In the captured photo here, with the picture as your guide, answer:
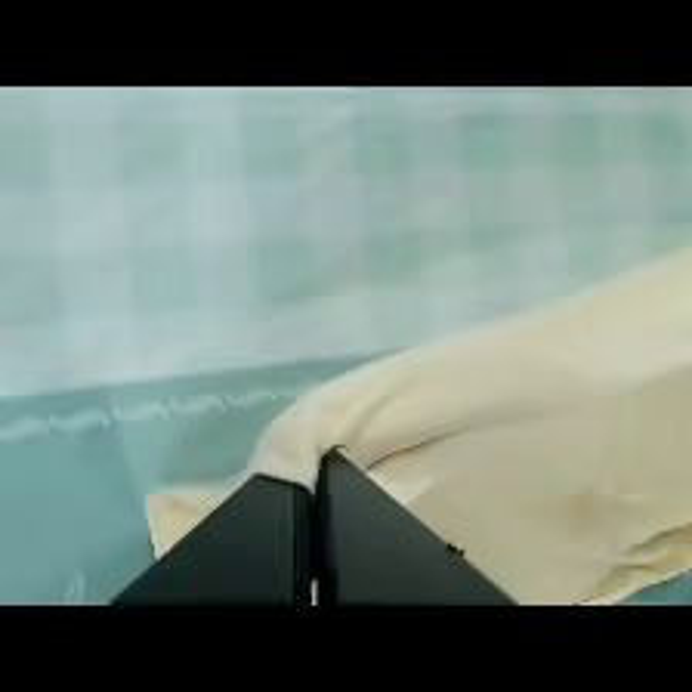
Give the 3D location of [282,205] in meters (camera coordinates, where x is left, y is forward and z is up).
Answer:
(0.026, 0.484, 0.099)

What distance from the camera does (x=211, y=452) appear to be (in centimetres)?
46.1

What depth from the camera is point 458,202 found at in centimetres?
52.3

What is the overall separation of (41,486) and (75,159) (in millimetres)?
196

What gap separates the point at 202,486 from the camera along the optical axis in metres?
0.46

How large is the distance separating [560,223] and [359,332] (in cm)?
17.9

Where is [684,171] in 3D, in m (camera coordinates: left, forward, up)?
(-0.286, 0.585, 0.147)

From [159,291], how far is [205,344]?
43mm

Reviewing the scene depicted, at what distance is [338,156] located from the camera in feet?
1.63

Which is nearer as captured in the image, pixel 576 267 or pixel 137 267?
pixel 137 267

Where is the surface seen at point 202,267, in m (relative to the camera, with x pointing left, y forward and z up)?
(0.075, 0.465, 0.057)

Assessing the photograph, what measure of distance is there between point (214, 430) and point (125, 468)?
0.06 metres

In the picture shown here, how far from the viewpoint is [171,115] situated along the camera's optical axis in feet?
1.53

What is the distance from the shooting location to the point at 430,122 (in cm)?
52.0

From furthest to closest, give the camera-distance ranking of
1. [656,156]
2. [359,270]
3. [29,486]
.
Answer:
[656,156]
[359,270]
[29,486]

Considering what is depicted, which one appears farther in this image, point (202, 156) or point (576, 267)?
point (576, 267)

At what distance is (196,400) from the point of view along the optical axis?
1.508 feet

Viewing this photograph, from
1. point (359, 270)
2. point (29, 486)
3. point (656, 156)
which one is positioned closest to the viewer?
point (29, 486)

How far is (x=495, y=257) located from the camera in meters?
0.53

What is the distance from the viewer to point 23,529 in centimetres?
42.6

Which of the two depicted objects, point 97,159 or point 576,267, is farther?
point 576,267

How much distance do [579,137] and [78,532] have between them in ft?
1.47

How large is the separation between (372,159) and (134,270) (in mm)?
178
